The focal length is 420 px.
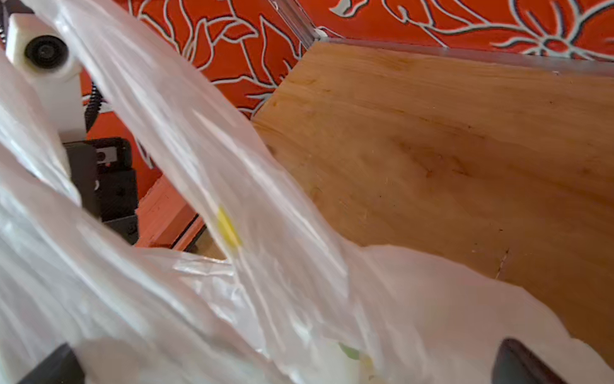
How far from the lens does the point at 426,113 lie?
528 mm

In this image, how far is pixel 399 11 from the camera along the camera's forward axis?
60.3 cm

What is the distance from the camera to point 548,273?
353 millimetres

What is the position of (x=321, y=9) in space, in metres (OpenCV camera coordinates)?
(0.026, -0.324, 0.763)

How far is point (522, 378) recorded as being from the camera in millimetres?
93

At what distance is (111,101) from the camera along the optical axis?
12.2 centimetres

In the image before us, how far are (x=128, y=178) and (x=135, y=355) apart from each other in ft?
0.556

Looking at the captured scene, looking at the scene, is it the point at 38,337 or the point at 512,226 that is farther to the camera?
the point at 512,226

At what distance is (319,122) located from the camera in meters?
0.667

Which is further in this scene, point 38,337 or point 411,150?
point 411,150

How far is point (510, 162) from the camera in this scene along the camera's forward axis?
422mm

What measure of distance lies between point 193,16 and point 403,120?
1.475 ft

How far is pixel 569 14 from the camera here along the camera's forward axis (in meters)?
0.414

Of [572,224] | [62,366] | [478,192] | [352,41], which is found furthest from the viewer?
[352,41]

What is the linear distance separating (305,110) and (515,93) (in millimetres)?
340

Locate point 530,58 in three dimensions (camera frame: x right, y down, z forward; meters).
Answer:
(0.261, -0.148, 0.489)

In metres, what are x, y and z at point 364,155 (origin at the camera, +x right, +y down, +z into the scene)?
(0.074, -0.048, 0.558)

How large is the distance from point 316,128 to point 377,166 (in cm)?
16.1

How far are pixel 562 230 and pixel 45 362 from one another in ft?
1.240

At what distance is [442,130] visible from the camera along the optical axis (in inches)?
19.56

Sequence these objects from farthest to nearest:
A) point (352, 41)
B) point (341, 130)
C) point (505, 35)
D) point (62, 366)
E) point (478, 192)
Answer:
point (352, 41) → point (341, 130) → point (505, 35) → point (478, 192) → point (62, 366)

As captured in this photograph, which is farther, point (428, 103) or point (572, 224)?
point (428, 103)
